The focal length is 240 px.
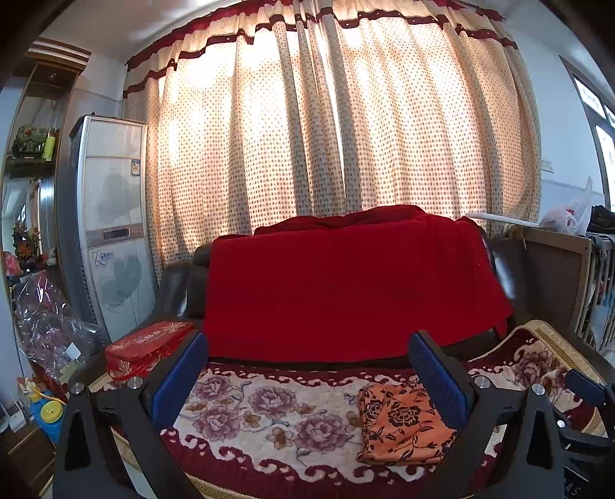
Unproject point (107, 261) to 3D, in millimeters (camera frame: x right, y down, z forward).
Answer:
(-1118, -12, 965)

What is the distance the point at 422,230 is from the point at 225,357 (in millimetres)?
939

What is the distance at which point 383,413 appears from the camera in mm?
429

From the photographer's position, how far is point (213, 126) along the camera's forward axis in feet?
3.613

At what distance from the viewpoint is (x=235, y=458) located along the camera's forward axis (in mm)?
384

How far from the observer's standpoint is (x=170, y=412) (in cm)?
6.7

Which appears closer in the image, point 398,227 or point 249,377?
point 249,377

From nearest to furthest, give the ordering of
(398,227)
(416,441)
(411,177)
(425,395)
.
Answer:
(416,441), (425,395), (398,227), (411,177)

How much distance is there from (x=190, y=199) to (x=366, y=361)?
123.9 cm

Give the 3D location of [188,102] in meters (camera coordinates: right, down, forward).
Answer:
(-0.745, -1.008, 1.079)

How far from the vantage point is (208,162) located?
114.6cm

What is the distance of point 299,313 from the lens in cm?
87.0

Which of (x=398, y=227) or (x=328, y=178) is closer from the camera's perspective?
(x=398, y=227)

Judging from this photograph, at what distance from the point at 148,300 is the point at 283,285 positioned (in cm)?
98.6

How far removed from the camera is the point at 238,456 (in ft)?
1.277

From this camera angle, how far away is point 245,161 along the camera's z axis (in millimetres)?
1134

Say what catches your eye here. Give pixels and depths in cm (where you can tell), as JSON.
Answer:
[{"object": "dark leather sofa", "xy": [180, 291], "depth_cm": 116.6}, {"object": "dotted cream curtain", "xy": [326, 126], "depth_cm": 100.9}, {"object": "wooden display shelf", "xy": [30, 167]}, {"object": "red blanket", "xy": [346, 284], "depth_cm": 86.5}, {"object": "standing air conditioner", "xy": [109, 218], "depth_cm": 97.0}]

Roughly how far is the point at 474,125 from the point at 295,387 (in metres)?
1.491
